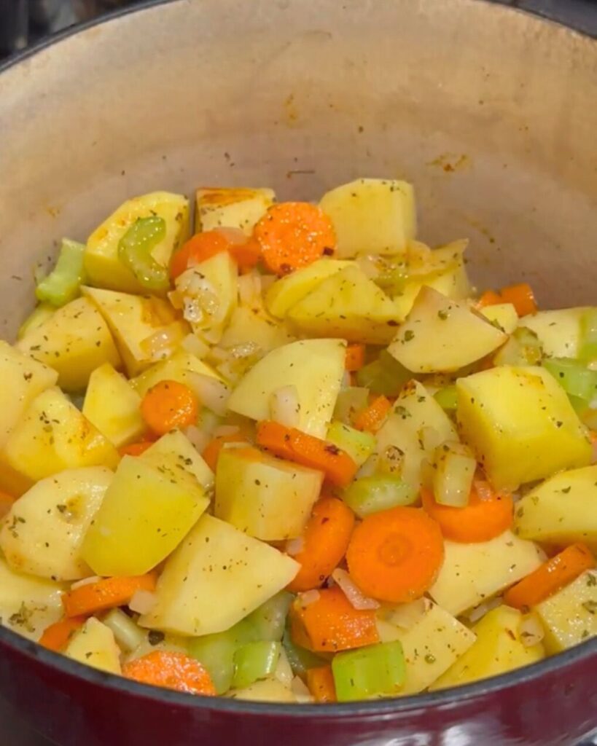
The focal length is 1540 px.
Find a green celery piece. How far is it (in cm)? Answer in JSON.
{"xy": [377, 494], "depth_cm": 40.4}
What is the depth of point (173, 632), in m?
0.38
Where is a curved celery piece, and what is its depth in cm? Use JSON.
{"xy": [143, 252], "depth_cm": 45.9}
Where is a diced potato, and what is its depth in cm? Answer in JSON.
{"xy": [216, 580], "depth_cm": 38.2}
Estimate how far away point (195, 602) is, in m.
0.38
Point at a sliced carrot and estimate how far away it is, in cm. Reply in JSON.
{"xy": [307, 452], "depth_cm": 39.9}
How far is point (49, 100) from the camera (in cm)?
44.0
